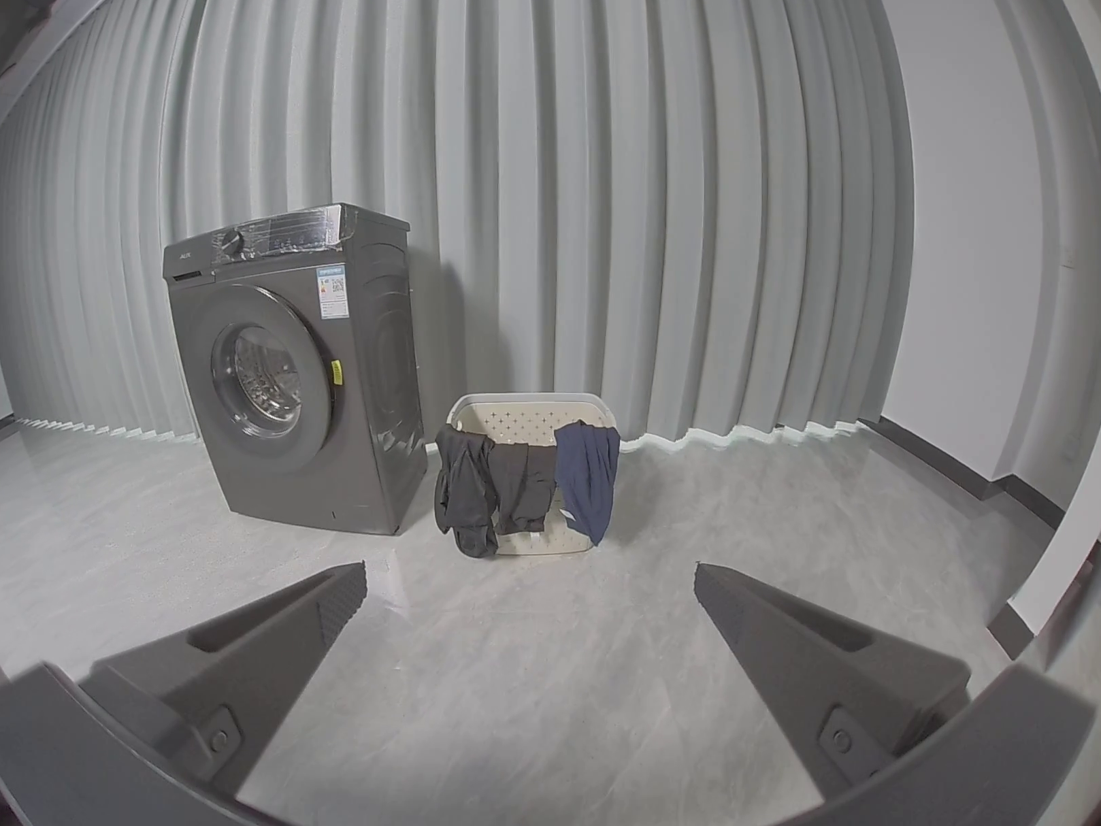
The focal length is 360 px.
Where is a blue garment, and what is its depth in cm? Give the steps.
Location: (587, 450)
Endpoints: (555, 479), (613, 486)
Size in the image = sqrt((613 - 555)^2 + (486 - 479)^2) = 58 px
Physical size ≈ 12.0 cm
Depth = focal length * physical size / size in the image = 360 * 12.0 / 58 = 74.5 cm
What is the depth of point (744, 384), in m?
1.338
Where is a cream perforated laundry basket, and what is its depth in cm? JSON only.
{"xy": [505, 418], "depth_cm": 99.2}
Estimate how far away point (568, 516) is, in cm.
76.2
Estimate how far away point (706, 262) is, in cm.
116.8
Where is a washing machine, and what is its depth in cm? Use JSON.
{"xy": [292, 316], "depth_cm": 66.2}
